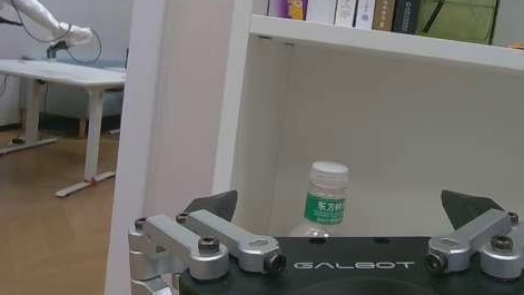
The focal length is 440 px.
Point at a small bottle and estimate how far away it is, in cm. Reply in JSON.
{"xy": [324, 209], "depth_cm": 44.1}
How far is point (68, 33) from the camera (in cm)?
244.3
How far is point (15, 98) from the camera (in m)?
3.923
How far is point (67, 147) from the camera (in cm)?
369.9
